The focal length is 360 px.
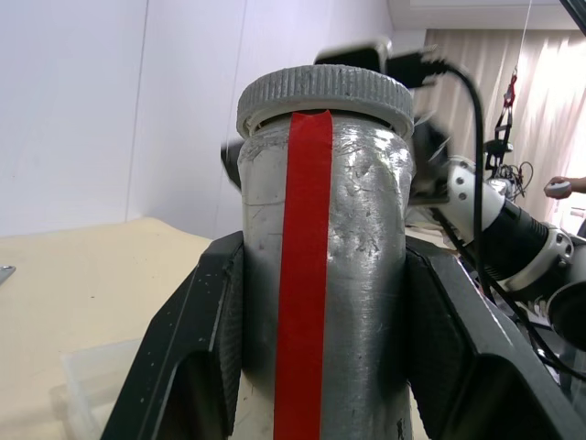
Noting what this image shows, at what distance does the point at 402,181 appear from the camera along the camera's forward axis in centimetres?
8.6

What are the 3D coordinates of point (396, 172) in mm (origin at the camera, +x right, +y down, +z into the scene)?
(24, -11, 84)

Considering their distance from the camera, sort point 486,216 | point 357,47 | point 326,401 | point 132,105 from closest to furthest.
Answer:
point 326,401 → point 357,47 → point 486,216 → point 132,105

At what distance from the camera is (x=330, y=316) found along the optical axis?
71mm

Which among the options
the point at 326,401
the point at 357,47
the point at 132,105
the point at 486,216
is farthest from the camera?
the point at 132,105

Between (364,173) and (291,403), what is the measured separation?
0.049 meters

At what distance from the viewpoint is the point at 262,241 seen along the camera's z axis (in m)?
0.080

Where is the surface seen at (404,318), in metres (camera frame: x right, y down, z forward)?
(0.024, 0.021, 0.079)

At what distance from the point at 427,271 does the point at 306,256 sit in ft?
0.081

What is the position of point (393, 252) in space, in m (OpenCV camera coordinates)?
(0.022, 0.007, 0.079)

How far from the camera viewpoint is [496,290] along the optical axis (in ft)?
0.949

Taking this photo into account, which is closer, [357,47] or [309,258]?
[309,258]

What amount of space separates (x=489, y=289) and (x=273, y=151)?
0.269 m

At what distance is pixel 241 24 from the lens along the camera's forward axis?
0.885 metres

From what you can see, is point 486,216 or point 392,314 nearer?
point 392,314

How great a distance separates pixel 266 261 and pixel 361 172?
0.028m

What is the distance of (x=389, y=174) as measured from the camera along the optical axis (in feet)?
0.271

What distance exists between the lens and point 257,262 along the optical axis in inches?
3.16

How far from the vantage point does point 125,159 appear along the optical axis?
0.739 meters

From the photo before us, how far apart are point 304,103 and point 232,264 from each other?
41 millimetres

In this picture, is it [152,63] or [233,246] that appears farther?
[152,63]

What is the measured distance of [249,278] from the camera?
0.269ft
